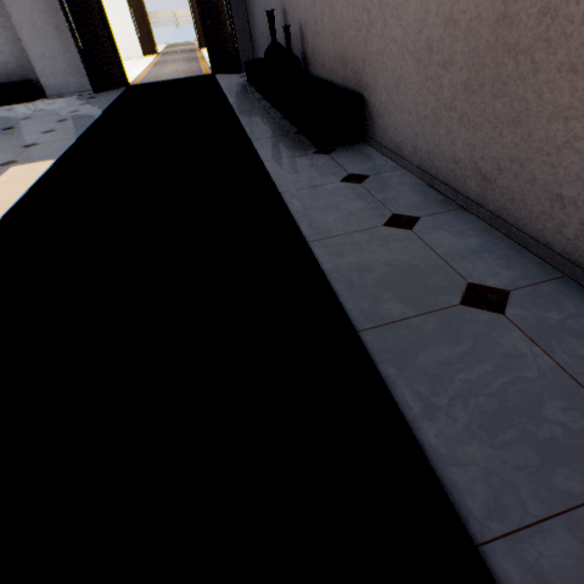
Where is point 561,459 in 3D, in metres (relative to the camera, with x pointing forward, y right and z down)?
(0.97, 0.70, 0.43)

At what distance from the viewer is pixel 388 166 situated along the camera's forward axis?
2.84 m

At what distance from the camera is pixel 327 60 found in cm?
388

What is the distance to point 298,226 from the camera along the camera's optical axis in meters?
2.20

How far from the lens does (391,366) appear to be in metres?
1.30

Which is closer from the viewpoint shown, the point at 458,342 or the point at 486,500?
the point at 486,500

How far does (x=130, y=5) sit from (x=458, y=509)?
21259 millimetres

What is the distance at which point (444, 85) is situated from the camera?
207cm

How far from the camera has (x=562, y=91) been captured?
1.37m

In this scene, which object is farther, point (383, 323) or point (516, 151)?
point (516, 151)

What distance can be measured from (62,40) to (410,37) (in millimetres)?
8360

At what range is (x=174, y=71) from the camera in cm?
1064

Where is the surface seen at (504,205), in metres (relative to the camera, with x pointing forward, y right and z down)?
(1.83, 1.06, -0.43)

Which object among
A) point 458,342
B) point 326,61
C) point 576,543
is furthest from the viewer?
point 326,61

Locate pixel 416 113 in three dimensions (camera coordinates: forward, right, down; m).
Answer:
(2.44, 0.82, -1.16)

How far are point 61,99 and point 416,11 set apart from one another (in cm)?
847

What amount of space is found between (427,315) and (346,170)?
1718 mm

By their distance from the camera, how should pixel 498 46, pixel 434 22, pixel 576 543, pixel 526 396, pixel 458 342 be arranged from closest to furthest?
pixel 576 543 → pixel 526 396 → pixel 458 342 → pixel 498 46 → pixel 434 22

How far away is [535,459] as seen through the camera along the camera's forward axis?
0.98 m

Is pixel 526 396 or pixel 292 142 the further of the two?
pixel 292 142

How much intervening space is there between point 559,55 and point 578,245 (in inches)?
28.2

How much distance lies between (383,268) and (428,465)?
0.95 m

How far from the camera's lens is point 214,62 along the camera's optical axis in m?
8.87
